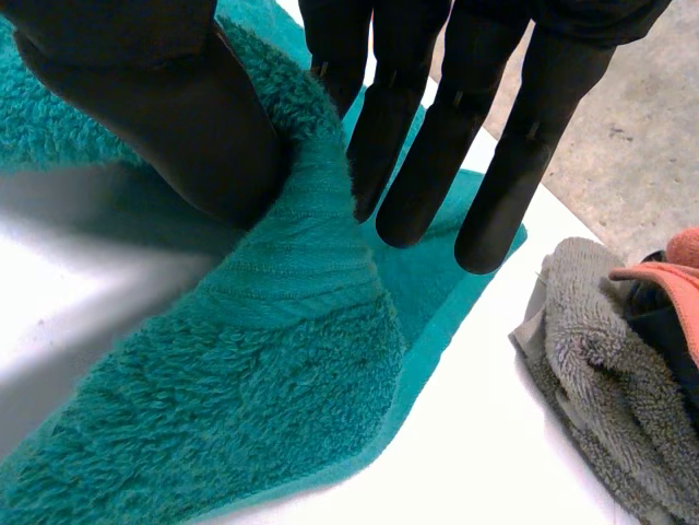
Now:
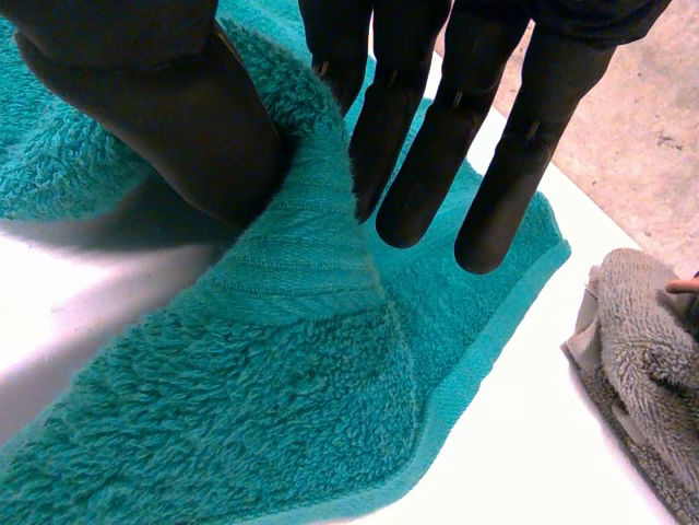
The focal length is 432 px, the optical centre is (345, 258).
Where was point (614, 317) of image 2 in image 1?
[557, 305]
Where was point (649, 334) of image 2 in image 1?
[586, 321]
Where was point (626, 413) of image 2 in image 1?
[567, 399]
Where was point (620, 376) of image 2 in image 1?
[560, 363]
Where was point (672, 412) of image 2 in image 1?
[608, 396]
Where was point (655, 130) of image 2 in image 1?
[607, 122]
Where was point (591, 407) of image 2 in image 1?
[536, 393]
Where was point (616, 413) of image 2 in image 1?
[559, 400]
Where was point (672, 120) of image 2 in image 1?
[622, 113]
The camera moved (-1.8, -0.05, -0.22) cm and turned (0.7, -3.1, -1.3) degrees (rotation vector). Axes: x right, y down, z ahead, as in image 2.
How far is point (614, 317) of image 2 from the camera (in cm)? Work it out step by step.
Same point in image 1: (557, 305)
Lens distortion: small
Without the rotation = (557, 305) rotated by (-0.7, 3.1, 1.3) degrees = (586, 317)
Parallax in x = 586 - 614 = -28 px
Pixels from centre = 586 - 345 = 241 px
Depth = (focal length · move right - pixels from centre · move ahead) / parallax = (432 · (-1.8) - 241 · (-0.22)) / (-28) = (-777.6 - (-53.02)) / (-28) = -724.58 / (-28) = 25.9 cm
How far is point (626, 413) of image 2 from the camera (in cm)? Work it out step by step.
Same point in image 1: (567, 399)
Lens distortion: small
Without the rotation = (567, 399) rotated by (-0.7, 3.1, 1.3) degrees = (595, 415)
Parallax in x = 595 - 626 = -31 px
Pixels from centre = 595 - 345 = 250 px
Depth = (focal length · move right - pixels from centre · move ahead) / parallax = (432 · (-1.8) - 250 · (-0.22)) / (-31) = (-777.6 - (-55)) / (-31) = -722.6 / (-31) = 23.3 cm
